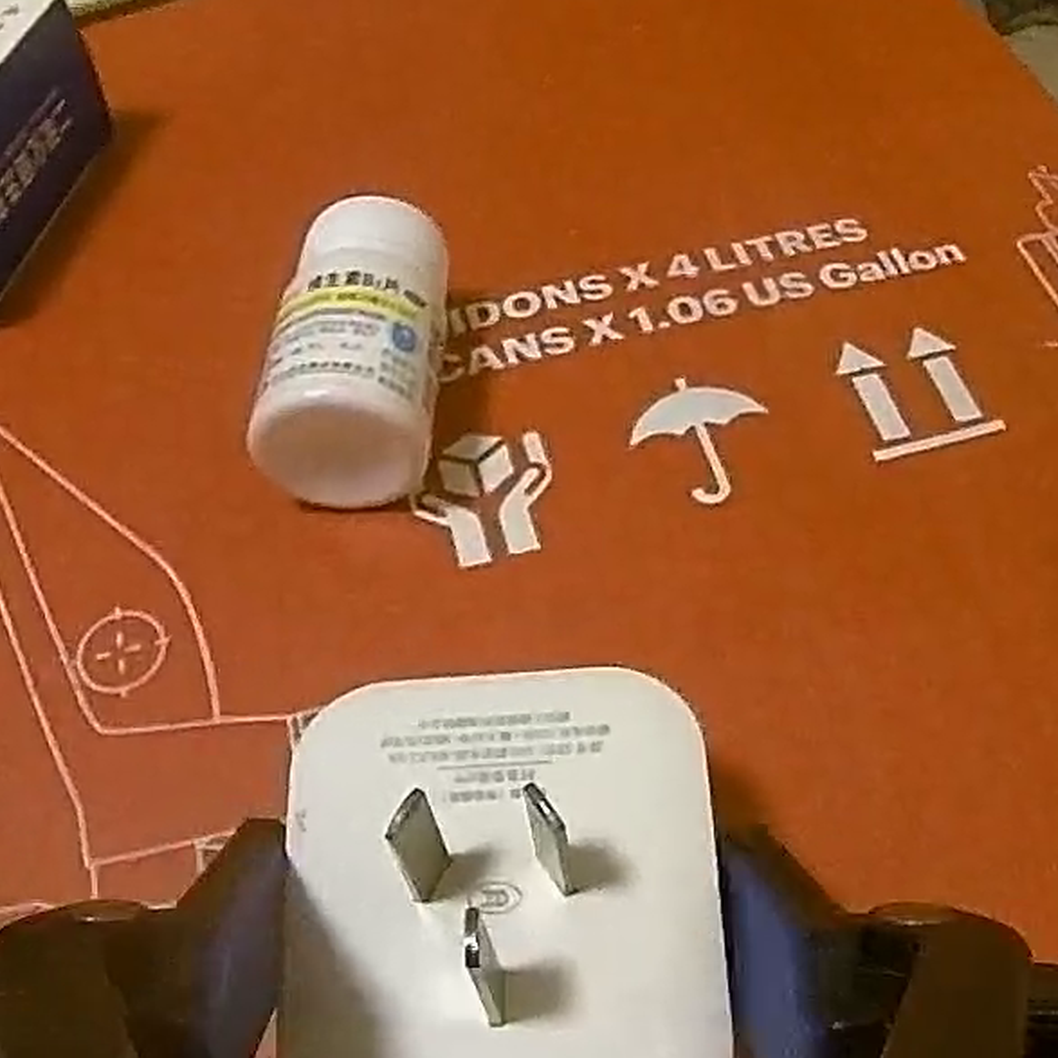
- In 'the white plug adapter is ___ the camera than the white pill bottle at 352,350', which phrase, farther from or closer to, would make the sentence right?
= closer to
- With only the camera's flash lighting them and equally reflective surfaces, which should I tell someone will look brighter, the white plug adapter or the white pill bottle at 352,350?
= the white plug adapter
